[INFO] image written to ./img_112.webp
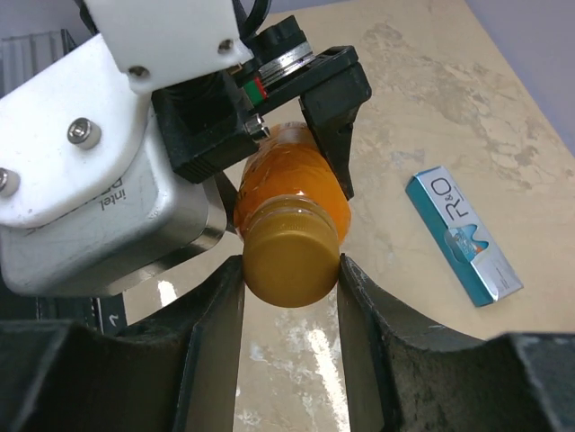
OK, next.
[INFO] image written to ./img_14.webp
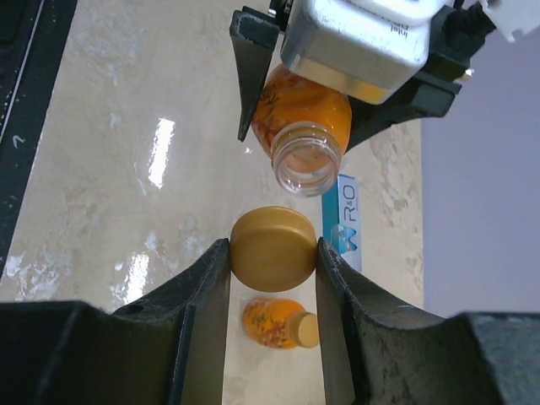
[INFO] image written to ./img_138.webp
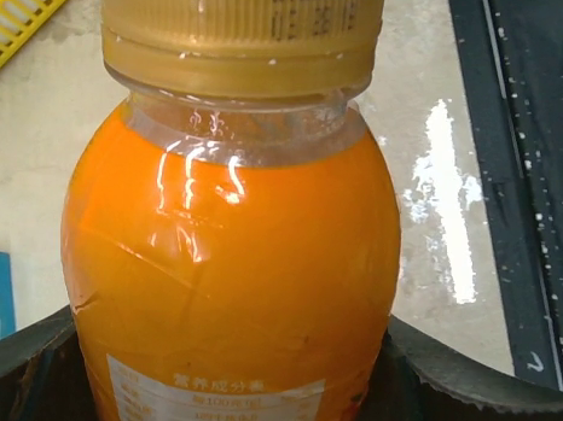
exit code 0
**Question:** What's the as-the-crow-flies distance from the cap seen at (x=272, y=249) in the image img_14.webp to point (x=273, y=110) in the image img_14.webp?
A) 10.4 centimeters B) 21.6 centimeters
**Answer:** A) 10.4 centimeters

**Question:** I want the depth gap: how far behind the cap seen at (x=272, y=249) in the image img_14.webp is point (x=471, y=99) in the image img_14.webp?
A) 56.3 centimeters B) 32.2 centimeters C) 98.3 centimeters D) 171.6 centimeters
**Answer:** A) 56.3 centimeters

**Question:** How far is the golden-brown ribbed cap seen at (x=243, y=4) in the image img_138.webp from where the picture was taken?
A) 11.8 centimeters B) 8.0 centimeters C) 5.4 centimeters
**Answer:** C) 5.4 centimeters

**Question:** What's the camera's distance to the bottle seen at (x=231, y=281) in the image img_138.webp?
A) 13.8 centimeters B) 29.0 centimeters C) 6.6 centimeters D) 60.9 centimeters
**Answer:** C) 6.6 centimeters

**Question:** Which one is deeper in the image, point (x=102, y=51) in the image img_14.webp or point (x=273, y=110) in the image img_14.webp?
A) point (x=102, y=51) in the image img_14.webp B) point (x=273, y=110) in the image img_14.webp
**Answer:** A) point (x=102, y=51) in the image img_14.webp

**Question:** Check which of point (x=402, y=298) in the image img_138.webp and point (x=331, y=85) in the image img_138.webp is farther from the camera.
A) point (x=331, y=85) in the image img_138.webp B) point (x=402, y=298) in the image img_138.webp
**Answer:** B) point (x=402, y=298) in the image img_138.webp

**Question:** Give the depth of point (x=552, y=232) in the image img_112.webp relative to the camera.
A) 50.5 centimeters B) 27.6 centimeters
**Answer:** A) 50.5 centimeters

